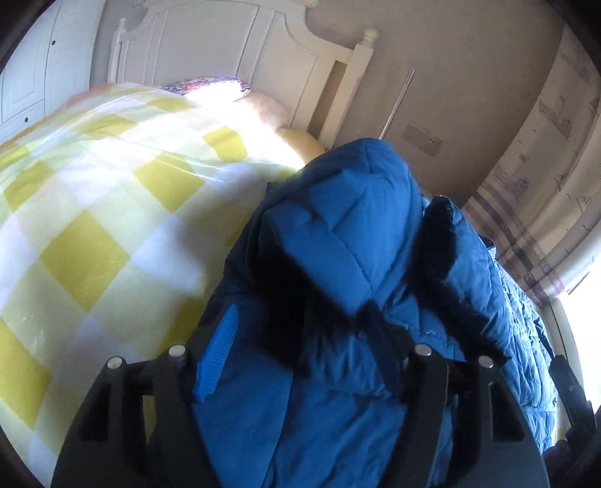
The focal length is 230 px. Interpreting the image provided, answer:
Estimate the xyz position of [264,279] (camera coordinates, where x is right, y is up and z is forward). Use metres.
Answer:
(-0.022, -0.020, 0.142)

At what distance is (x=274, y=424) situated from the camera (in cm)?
9.6

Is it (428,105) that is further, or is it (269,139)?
(428,105)

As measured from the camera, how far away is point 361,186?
119mm

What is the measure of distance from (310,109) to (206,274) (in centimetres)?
90.8

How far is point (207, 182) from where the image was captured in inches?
8.69

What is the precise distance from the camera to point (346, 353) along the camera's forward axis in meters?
0.12

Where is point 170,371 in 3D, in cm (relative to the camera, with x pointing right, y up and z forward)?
(-4.4, -4.3, 6.2)

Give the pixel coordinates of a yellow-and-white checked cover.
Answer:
(94,210)

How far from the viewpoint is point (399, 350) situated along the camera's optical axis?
7.5 cm

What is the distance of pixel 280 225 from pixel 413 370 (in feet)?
0.28

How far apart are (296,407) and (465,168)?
3.767 ft

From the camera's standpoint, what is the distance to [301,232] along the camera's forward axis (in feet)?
0.35

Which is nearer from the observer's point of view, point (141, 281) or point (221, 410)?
point (221, 410)

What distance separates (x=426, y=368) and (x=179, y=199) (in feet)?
0.71

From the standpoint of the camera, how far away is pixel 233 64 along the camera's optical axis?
0.76m

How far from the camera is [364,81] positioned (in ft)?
2.42

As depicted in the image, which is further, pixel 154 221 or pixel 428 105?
pixel 428 105

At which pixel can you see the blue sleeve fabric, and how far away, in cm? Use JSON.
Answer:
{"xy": [338, 240], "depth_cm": 10.9}
